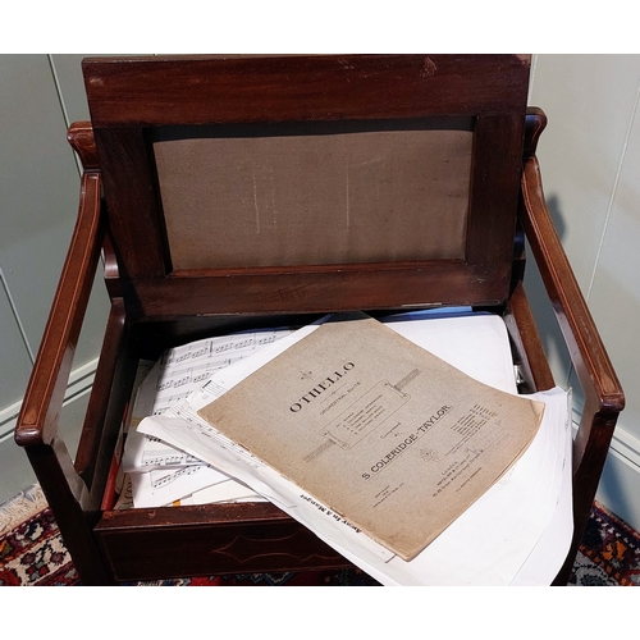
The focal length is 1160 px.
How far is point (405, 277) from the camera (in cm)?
149.4
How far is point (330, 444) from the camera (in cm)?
139.2
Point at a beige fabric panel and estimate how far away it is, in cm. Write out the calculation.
Pixel: (315, 197)
Endpoints: (164, 202), (466, 192)
Span in pixels = √((466 - 164)² + (202 - 192)²) = 302 px
True span ≈ 37.4 cm
Distance from the camera = focal length · true span / span in pixels = 1160 · 37.4 / 302 = 143.7 cm
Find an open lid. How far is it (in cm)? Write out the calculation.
Pixel: (310, 178)
Endpoints: (106, 182), (517, 178)
Span in pixels = √((517 - 106)² + (182 - 178)²) = 411 px
True span ≈ 50.3 cm
Distance from the camera = focal length · true span / span in pixels = 1160 · 50.3 / 411 = 142.0 cm
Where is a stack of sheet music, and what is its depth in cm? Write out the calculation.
Pixel: (229, 471)
Endpoints: (133, 414), (567, 498)
Span in pixels = √((567 - 133)² + (498 - 414)²) = 442 px
True span ≈ 52.3 cm
Distance from the camera = focal length · true span / span in pixels = 1160 · 52.3 / 442 = 137.3 cm
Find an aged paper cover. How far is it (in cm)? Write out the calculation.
Pixel: (376, 429)
Endpoints: (228, 391), (512, 462)
Span in pixels = √((512 - 228)² + (462 - 391)²) = 293 px
True span ≈ 35.5 cm
Distance from the camera = focal length · true span / span in pixels = 1160 · 35.5 / 293 = 140.5 cm
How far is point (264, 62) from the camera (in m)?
1.349
